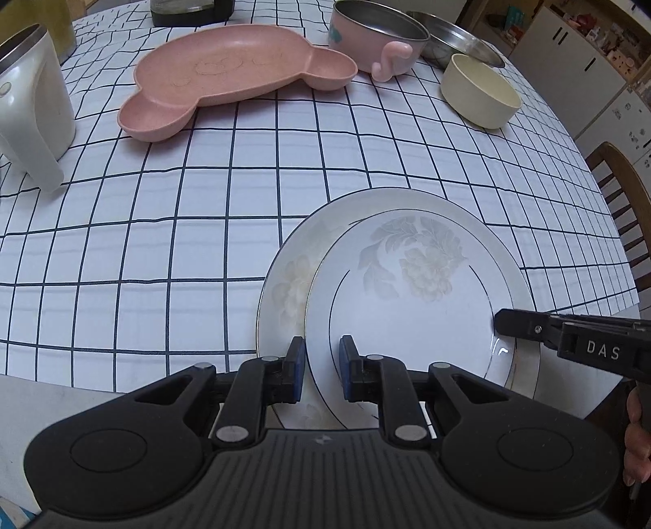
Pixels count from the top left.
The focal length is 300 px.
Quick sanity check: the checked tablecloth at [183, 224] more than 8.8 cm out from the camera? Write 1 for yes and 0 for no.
1
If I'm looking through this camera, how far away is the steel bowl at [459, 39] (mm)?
394 mm
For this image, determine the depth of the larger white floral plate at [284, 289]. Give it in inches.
6.4 in
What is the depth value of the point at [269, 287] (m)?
0.160 m
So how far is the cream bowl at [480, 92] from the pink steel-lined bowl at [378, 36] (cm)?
13.3 cm
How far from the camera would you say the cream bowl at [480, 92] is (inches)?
10.8 in
